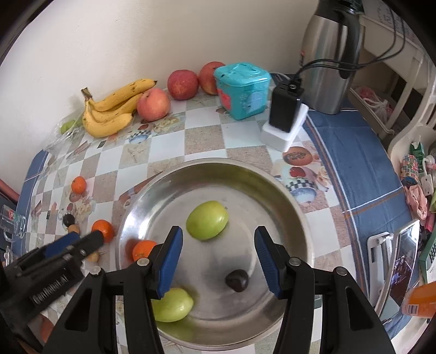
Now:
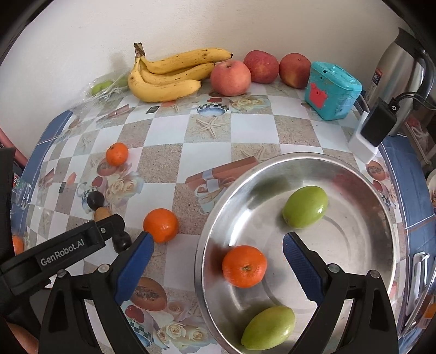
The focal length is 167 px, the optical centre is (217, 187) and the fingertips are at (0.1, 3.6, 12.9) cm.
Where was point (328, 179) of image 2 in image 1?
[221, 177]
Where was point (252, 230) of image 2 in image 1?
[158, 227]
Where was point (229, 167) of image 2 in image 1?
[144, 184]
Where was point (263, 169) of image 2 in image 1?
[156, 182]
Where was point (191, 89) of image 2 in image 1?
[125, 122]
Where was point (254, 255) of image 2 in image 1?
[148, 246]
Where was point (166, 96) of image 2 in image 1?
[108, 131]
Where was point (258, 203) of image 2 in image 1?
[161, 207]
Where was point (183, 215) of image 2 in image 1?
[117, 223]
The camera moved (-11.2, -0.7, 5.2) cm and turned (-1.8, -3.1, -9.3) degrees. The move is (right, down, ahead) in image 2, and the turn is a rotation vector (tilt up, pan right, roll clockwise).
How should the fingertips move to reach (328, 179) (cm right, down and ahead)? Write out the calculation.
In image 1: (221, 177)
Lens distortion: too large to triangulate
Estimated depth ≈ 16.6 cm
Right of the camera ≈ 13.1 cm
Down from the camera ≈ -1.0 cm
Offset = (right, down, depth) − fingertips = (13.1, -1.0, 16.6) − (0.1, 3.6, 12.9) = (13.0, -4.6, 3.7) cm
Between the fingers? no
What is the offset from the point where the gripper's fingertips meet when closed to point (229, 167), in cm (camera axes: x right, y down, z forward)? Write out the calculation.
In image 1: (144, 184)
Lens distortion: too large to triangulate
Estimated depth ≈ 19.9 cm
Right of the camera = (x − centre x) × depth / focal length = (229 − 217) × 19.9 / 167 = 1.4 cm
Down from the camera = (y − centre y) × depth / focal length = (167 − 187) × 19.9 / 167 = -2.4 cm
Offset = (right, down, depth) − fingertips = (1.4, -2.4, 19.9) − (0.1, 3.6, 12.9) = (1.3, -6.0, 7.0) cm
Between the fingers? no
